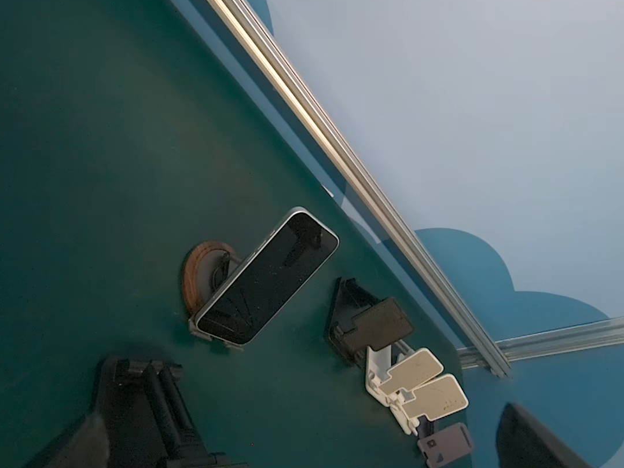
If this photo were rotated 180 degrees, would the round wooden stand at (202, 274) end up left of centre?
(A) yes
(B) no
B
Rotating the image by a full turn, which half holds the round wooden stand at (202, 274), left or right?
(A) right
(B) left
B
